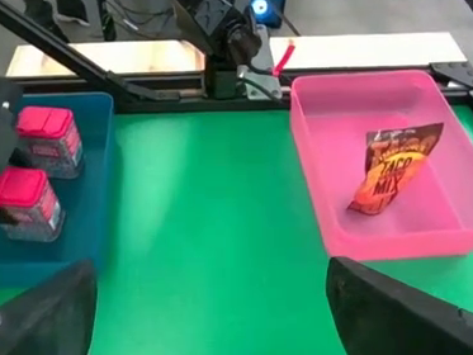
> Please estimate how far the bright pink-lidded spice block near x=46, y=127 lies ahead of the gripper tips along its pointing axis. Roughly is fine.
Roughly 16 in ahead of the tips.
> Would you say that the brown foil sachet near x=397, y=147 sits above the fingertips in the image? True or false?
True.
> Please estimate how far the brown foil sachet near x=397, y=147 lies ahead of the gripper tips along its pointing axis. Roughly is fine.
Roughly 13 in ahead of the tips.
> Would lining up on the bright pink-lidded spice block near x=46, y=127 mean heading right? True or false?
false
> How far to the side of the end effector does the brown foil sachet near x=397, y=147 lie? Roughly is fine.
For the brown foil sachet near x=397, y=147: 8 in to the right.
